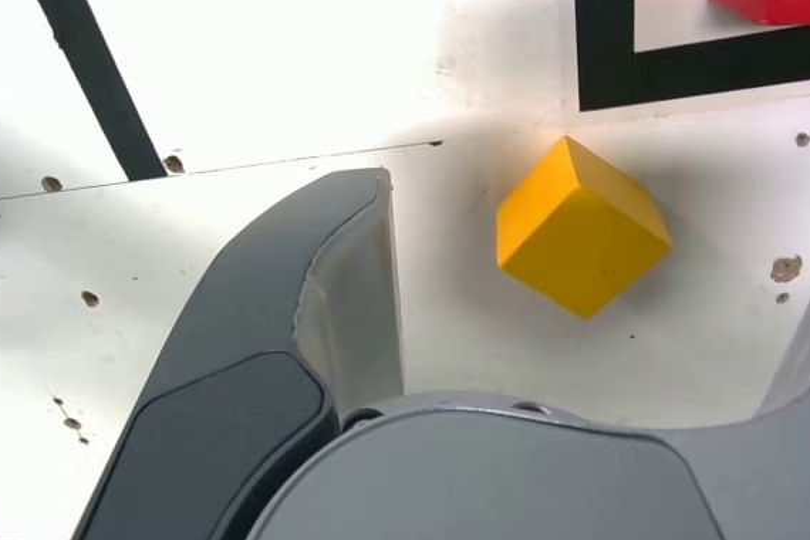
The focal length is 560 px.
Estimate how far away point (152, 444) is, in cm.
6.7
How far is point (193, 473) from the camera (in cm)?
6.3
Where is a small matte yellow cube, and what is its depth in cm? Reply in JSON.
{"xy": [581, 230], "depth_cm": 17.6}
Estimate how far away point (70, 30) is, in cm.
21.0
